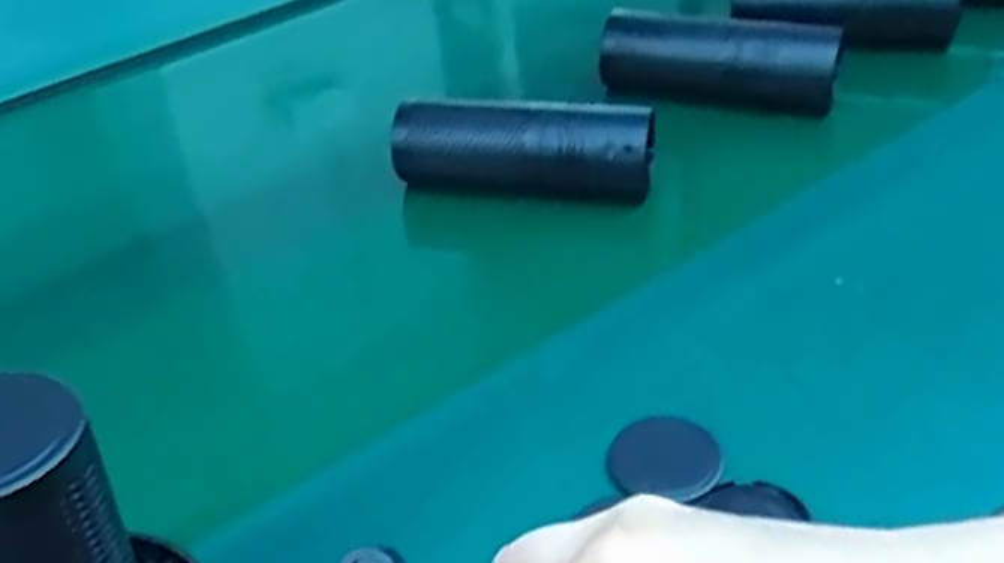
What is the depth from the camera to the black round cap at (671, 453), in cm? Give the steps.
Edge pixels: (605, 458), (723, 458)
Real span across the line of sight ≈ 5.4 cm
Span in the image = 723 - 605 = 118 px
Focal length ≈ 1060 px
Distance = focal length * real span / span in the image = 1060 * 5.4 / 118 = 48.5 cm
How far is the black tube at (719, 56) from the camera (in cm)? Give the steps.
Edge pixels: (600, 47), (837, 73)
Real span across the line of sight ≈ 16.6 cm
Span in the image = sqrt((837 - 600)^2 + (73 - 47)^2) = 238 px
Distance = focal length * real span / span in the image = 1060 * 16.6 / 238 = 73.9 cm
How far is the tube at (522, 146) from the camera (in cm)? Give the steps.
Edge pixels: (390, 138), (651, 157)
Real span across the line of sight ≈ 16.5 cm
Span in the image = sqrt((651 - 390)^2 + (157 - 138)^2) = 262 px
Distance = focal length * real span / span in the image = 1060 * 16.5 / 262 = 66.8 cm
